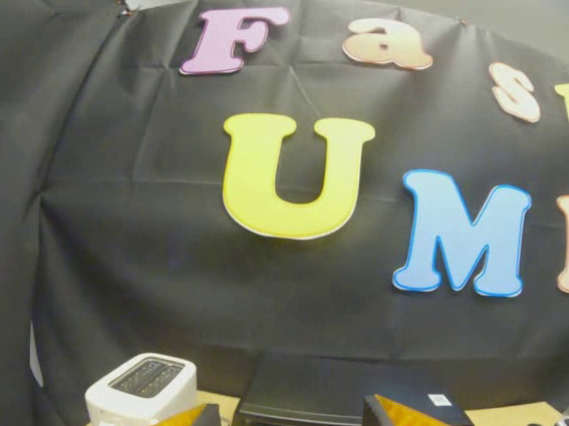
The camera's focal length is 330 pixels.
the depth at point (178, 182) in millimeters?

733 millimetres.

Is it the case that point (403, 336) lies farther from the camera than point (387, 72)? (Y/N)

N.

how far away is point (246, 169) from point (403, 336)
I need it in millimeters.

573 millimetres.

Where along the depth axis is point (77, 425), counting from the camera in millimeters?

667 millimetres.

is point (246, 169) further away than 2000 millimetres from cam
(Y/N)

N.

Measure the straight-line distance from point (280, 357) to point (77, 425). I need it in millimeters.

836 millimetres.

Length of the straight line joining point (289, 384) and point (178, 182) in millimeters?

555 millimetres.

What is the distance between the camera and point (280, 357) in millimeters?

552 millimetres.

